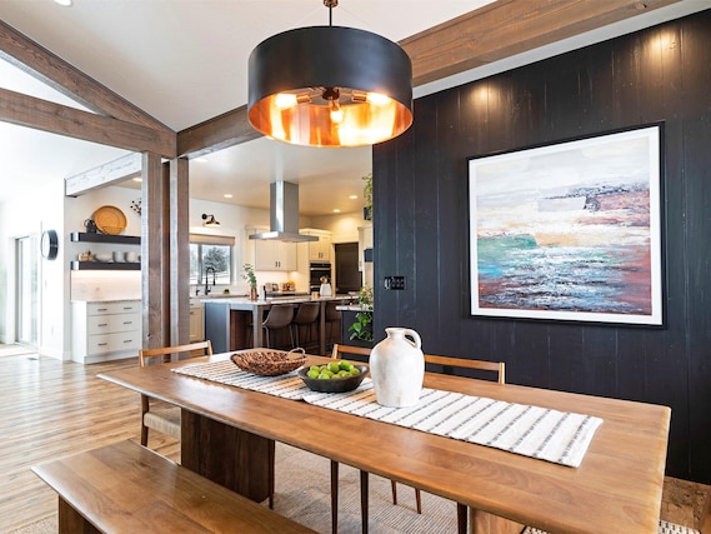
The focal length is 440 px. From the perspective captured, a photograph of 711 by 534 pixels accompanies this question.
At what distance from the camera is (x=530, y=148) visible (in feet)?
9.62

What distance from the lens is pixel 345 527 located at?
6.94 feet

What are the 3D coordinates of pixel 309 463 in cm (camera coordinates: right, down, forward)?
(-30, 127, 287)

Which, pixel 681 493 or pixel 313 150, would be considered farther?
pixel 313 150

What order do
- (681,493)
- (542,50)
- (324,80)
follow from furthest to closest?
(542,50), (681,493), (324,80)

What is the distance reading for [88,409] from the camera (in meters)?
4.02

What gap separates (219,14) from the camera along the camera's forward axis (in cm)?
272

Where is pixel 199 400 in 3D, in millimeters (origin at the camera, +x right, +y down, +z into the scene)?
(-582, 498, 1651)

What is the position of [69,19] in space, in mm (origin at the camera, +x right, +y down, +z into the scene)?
(-2003, -1731, 3097)

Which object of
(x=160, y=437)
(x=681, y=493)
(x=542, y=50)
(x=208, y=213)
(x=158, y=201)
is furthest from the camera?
(x=208, y=213)

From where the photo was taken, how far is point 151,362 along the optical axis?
14.9 ft

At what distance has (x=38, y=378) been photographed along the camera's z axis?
532cm

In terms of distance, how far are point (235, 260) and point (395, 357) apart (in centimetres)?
734

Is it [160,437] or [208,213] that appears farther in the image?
[208,213]

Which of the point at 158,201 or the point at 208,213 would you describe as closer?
the point at 158,201

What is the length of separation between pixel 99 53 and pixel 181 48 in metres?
0.82

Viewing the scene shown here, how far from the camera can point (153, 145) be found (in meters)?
4.26

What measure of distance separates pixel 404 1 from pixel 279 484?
9.09 ft

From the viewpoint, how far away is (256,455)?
2354mm

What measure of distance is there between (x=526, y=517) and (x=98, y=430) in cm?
355

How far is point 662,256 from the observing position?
8.15 feet

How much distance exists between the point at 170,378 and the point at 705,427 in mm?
2772

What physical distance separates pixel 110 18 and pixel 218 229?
17.7 feet
